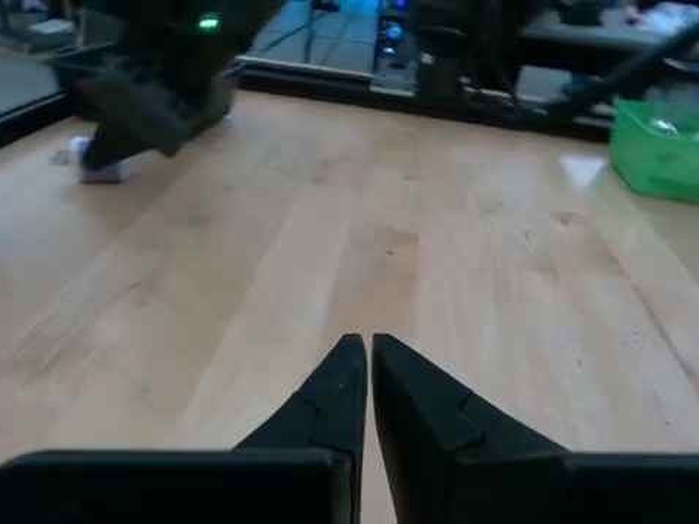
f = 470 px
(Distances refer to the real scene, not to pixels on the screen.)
The Euclidean distance from the spot at [220, 370] to the spot at [60, 368] measures 6.9cm.
The distance separating the spot at [425, 122] and the spot at [399, 125] is roughly 3.8cm.
Between the spot at [241, 140] and the spot at [399, 125], the more distant from the lens is the spot at [399, 125].
distance from the spot at [455, 418] to the spot at [241, 140] is roughly 40.8cm
Out of the spot at [487, 320] and the spot at [455, 418], the one further from the camera is the spot at [487, 320].
In this image, the depth of the spot at [220, 370] is roughly 20.8cm.
Subtracting the depth of the spot at [60, 368] from that of the spot at [425, 122] gives 34.3cm.
